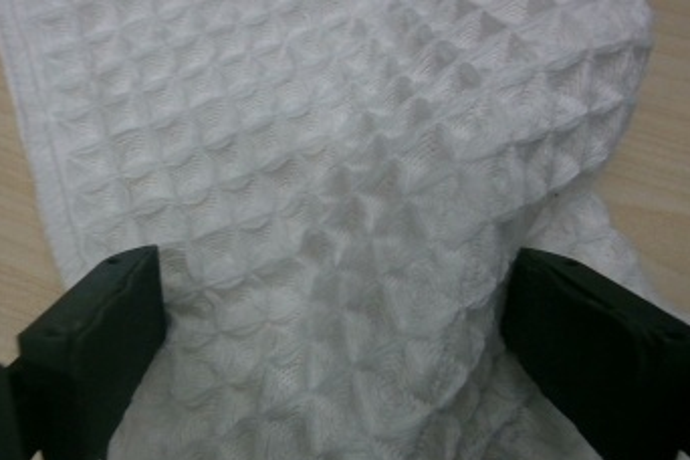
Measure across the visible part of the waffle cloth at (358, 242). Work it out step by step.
Physical size: about 12.9 cm
Endpoints: (51, 242), (624, 242)
Size in the image = 624 - 51 = 573 px
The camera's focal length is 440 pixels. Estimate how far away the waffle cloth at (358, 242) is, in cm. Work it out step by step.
Depth = focal length * physical size / size in the image = 440 * 12.9 / 573 = 9.9 cm
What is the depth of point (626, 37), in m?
0.08
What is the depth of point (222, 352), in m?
0.10
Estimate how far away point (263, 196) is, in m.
0.11
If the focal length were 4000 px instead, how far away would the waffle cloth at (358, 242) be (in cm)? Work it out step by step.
Depth = focal length * physical size / size in the image = 4000 * 12.9 / 573 = 90.1 cm
